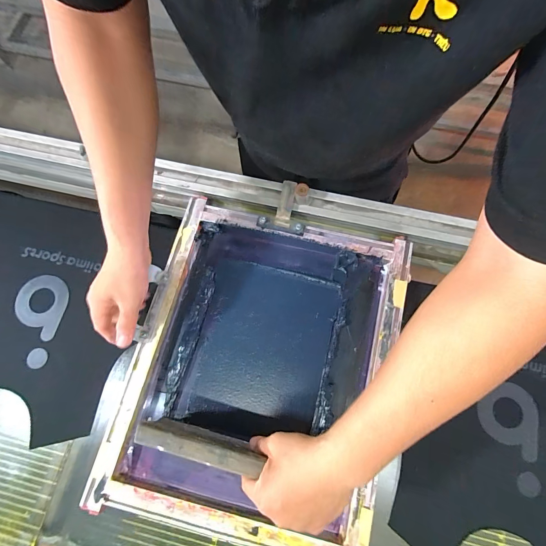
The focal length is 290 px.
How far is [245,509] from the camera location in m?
0.395

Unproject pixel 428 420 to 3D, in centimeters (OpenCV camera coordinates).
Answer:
(12.8, 12.2, 22.6)

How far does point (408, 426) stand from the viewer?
0.231 metres

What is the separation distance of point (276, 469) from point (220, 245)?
0.366 metres

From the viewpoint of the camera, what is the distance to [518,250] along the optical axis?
182mm

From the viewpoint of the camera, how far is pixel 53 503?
0.436 metres

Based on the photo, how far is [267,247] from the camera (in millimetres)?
536

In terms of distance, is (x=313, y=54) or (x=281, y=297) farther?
(x=281, y=297)

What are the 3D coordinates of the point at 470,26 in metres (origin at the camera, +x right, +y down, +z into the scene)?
(0.118, -0.146, 0.180)

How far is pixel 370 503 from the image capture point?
0.378 meters

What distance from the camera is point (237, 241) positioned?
54.0 cm

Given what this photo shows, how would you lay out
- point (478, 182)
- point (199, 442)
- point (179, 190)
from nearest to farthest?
point (199, 442) < point (179, 190) < point (478, 182)

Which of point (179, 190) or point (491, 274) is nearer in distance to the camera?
point (491, 274)

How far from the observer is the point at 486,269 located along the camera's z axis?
0.205 metres

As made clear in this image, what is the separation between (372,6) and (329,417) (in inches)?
17.83

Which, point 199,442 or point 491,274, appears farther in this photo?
point 199,442

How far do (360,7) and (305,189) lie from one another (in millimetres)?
309

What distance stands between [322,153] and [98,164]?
27.0cm

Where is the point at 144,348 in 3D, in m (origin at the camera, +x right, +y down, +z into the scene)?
(-0.202, 0.122, 0.469)

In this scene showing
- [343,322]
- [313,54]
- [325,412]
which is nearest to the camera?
[313,54]

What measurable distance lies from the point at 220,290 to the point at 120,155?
244 millimetres

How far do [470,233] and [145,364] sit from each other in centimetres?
58.0

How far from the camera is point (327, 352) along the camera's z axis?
0.467 meters
